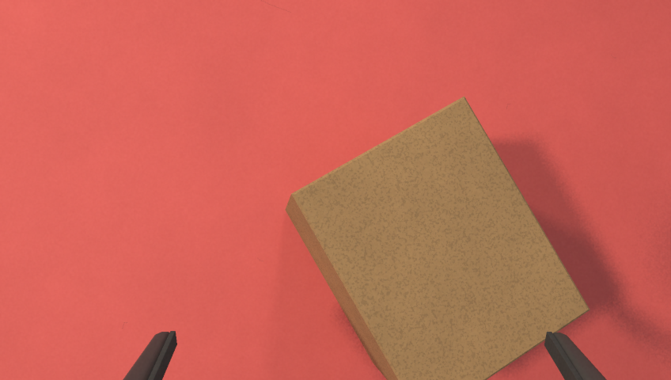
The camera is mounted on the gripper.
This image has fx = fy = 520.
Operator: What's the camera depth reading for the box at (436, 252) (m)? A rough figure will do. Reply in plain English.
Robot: Somewhere near 0.17 m.
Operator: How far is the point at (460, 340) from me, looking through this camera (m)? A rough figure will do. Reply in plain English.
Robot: Somewhere near 0.16 m.
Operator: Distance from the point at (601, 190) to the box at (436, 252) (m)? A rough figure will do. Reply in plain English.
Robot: I get 0.14 m.
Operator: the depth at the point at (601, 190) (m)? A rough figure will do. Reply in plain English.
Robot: Maybe 0.26 m.
